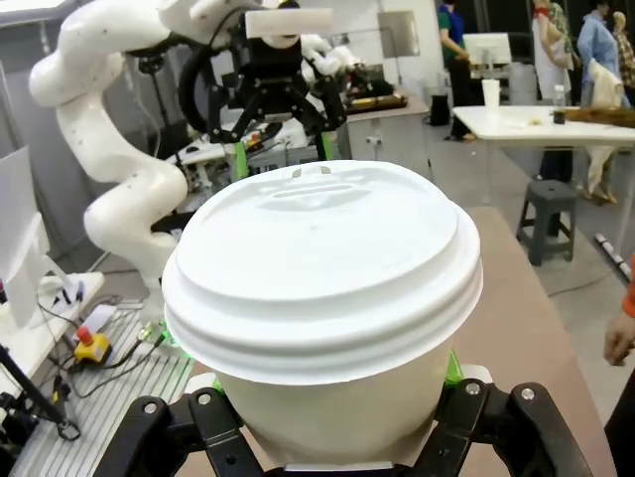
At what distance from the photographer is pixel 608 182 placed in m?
2.183

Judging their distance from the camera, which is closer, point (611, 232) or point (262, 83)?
point (262, 83)

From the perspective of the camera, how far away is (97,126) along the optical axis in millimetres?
614

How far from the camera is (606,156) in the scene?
6.825ft

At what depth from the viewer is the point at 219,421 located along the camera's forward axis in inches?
3.54

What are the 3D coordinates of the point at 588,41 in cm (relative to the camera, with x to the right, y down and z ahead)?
(183.1, -138.0, 163.7)

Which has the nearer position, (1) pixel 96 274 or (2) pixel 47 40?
(1) pixel 96 274

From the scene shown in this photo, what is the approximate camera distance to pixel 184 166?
220.8cm

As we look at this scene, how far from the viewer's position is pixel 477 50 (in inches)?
147.91

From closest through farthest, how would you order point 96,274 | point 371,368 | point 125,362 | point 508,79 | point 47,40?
point 371,368 < point 125,362 < point 96,274 < point 47,40 < point 508,79

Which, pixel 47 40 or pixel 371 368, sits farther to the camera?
pixel 47 40

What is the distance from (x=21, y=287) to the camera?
62.9 centimetres

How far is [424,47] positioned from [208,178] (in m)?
4.412

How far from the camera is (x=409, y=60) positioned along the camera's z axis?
5038 millimetres

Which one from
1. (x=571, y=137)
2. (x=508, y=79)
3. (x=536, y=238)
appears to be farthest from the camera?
(x=508, y=79)

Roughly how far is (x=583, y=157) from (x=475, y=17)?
330.6 cm

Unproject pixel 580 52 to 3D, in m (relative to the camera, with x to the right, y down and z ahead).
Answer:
(1.853, -1.361, 1.777)

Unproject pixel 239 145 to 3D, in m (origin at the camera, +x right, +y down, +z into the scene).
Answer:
(-0.080, -0.104, 0.359)

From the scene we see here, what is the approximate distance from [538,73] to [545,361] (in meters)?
2.801

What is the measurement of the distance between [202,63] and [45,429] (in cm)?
87.3

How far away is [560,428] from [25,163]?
1350 mm

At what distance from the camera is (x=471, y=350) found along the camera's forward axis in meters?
0.470

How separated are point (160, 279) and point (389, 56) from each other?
553.5cm
